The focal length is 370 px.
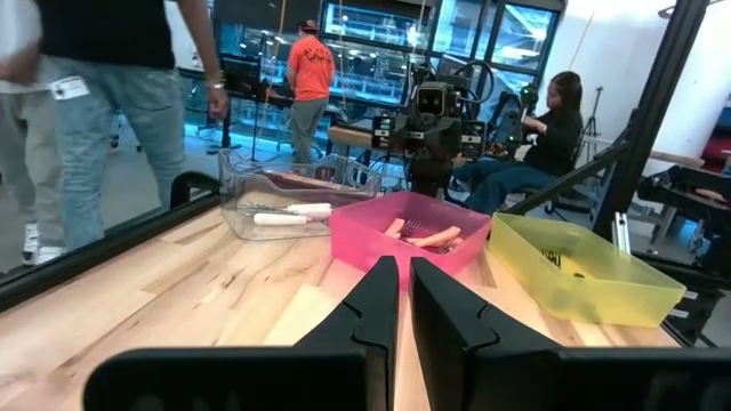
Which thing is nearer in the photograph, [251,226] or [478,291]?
[478,291]

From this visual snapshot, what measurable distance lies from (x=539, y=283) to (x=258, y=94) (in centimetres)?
392.0

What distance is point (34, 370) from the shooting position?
0.278m

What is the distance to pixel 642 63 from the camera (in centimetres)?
410.5

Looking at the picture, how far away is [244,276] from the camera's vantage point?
1.488ft

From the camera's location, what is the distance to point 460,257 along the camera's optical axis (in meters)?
0.545

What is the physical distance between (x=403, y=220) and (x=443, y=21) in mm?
4275

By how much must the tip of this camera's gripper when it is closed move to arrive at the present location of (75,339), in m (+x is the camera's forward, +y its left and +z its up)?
(0.203, 0.260, -0.092)

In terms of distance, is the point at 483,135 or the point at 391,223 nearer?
the point at 483,135

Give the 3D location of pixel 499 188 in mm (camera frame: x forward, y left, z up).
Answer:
(2547, -898, 139)

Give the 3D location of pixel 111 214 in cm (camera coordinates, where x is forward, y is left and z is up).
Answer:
(241.2, 169.7, -3.3)

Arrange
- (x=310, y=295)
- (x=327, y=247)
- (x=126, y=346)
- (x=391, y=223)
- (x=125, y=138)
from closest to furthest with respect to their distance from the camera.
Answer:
1. (x=126, y=346)
2. (x=310, y=295)
3. (x=327, y=247)
4. (x=391, y=223)
5. (x=125, y=138)

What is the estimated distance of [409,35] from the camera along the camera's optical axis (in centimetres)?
423.2

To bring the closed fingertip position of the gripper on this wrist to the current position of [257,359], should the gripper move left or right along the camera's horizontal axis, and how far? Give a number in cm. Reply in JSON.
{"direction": "left", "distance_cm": 2.1}

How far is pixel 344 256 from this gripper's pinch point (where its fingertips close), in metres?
0.436

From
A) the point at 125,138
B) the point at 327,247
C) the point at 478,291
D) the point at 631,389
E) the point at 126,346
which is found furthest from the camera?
the point at 125,138

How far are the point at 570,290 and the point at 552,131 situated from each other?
2218 mm

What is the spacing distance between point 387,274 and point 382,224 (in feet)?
1.909

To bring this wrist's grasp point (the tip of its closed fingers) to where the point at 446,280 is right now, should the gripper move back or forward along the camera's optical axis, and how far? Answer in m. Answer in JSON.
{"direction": "back", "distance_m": 0.023}

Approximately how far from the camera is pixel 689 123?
3.522 m

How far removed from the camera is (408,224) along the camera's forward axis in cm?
73.0

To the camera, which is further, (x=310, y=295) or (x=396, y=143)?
(x=396, y=143)

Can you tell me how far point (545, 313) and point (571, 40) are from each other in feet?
15.760

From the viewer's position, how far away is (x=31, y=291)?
1.148 feet

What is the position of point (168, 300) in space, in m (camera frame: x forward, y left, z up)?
(0.384, 0.210, -0.096)

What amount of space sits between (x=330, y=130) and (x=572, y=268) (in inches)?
62.19

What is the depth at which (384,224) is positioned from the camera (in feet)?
2.233
